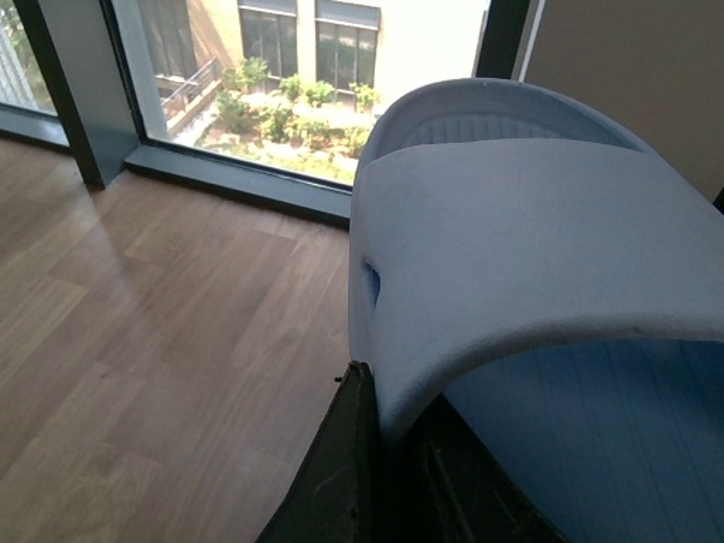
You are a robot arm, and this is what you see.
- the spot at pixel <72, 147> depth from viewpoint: 1209 mm
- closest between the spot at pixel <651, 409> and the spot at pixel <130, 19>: the spot at pixel <651, 409>
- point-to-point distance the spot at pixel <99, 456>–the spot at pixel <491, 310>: 867 mm
